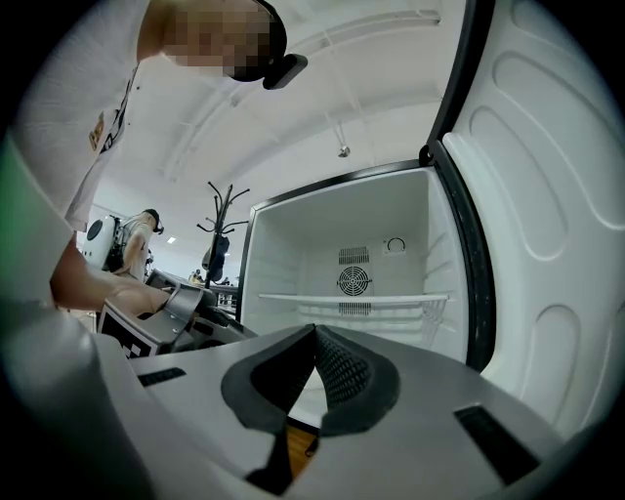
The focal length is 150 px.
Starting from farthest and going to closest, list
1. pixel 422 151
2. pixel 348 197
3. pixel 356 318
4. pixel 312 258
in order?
pixel 312 258 > pixel 356 318 > pixel 348 197 > pixel 422 151

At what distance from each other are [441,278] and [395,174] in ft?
0.67

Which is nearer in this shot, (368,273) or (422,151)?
(422,151)

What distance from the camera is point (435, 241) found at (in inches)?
9.23

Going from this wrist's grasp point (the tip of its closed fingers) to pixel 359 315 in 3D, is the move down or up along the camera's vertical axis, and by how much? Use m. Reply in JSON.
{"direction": "down", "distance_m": 0.120}

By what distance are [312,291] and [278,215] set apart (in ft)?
0.81

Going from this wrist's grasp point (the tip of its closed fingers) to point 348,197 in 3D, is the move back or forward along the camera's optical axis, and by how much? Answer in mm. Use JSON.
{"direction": "forward", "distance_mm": 190}

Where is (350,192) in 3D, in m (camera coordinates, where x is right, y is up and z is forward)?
(0.072, 0.120, 0.283)

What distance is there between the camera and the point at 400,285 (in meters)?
0.34

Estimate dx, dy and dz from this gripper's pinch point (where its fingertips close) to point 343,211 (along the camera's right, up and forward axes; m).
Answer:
(0.076, 0.150, 0.234)

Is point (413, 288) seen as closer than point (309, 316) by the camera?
Yes

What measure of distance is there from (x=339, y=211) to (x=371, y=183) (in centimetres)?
10.7

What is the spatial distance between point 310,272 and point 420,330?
0.35 m

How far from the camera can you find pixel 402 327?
32.2 centimetres

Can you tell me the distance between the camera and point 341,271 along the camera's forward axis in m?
0.42

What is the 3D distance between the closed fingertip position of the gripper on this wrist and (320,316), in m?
0.35

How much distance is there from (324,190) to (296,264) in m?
0.25

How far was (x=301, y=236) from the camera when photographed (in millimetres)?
469

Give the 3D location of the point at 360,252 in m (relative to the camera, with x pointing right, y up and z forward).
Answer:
(0.132, -0.001, 0.408)

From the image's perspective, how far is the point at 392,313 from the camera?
34.0cm

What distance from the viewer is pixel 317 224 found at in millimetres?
398

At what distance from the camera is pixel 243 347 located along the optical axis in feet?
0.22

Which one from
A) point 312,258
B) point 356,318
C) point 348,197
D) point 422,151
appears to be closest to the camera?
point 422,151

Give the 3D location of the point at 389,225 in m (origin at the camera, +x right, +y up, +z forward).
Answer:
(0.196, 0.071, 0.360)

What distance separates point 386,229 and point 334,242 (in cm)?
15.7

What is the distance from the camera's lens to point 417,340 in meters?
0.30

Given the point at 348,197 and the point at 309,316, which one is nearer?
the point at 348,197
